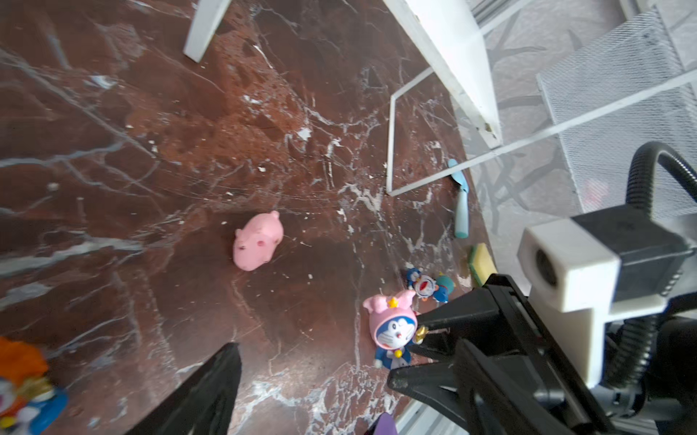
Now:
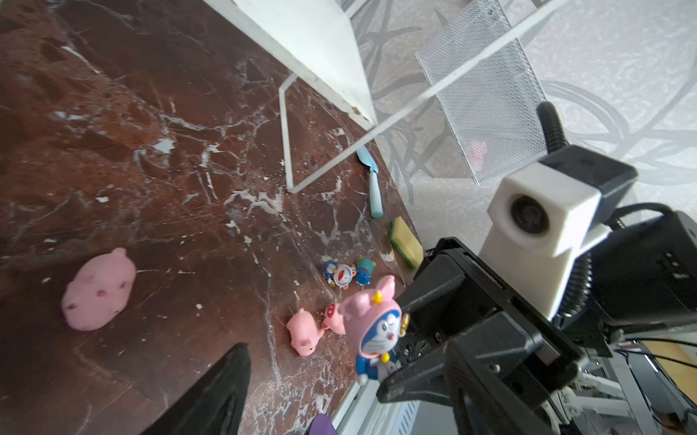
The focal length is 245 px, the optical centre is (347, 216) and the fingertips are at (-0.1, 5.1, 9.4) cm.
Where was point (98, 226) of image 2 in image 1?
[257, 189]
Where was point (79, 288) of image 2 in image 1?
[249, 235]
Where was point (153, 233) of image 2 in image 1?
[288, 205]
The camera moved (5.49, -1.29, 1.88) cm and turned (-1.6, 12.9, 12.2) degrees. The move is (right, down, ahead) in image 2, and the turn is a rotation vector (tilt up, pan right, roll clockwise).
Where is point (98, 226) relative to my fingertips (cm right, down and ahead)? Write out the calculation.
Same point in image 1: (257, 189)
Lens distortion: small
With the camera's turn undone = (257, 189) rotated by (1.6, -12.9, -12.2) degrees = (182, 207)
Disparity in x = 182 - 98 = 84 px
Pixels from centre = 182 - 347 = -165 px
Depth = (focal length * move right - pixels from centre * move ahead) / disparity = (245 * 5.49 - (-165) * 1.88) / 84 = (1345.05 - (-310.2)) / 84 = 1655.25 / 84 = 19.7 cm
Right of the camera = (x - centre x) * depth / focal length = (98 - 347) * 19.7 / 245 = -20.0 cm
Down from the camera = (y - centre y) * depth / focal length = (226 - 216) * 19.7 / 245 = 0.8 cm
Offset = (right, down, depth) - fingertips = (-20.0, 0.8, 19.7) - (-0.1, 5.1, 9.4) = (-19.9, -4.3, 10.3) cm
Between the fingers? no
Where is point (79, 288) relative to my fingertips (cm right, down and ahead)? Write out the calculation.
Same point in image 1: (249, 235)
Lens distortion: small
With the camera's turn undone = (249, 235) rotated by (1.6, -12.9, -12.2) degrees = (185, 259)
Disparity in x = 185 - 79 = 106 px
Pixels from centre = 185 - 347 = -162 px
Depth = (focal length * move right - pixels from centre * move ahead) / disparity = (245 * 5.49 - (-162) * 1.88) / 106 = (1345.05 - (-304.56)) / 106 = 1649.61 / 106 = 15.6 cm
Right of the camera: about -17.2 cm
Down from the camera: about 4.3 cm
Offset = (right, down, depth) - fingertips = (-17.2, 4.3, 15.6) - (-0.1, 5.1, 9.4) = (-17.1, -0.8, 6.2) cm
Between the fingers? no
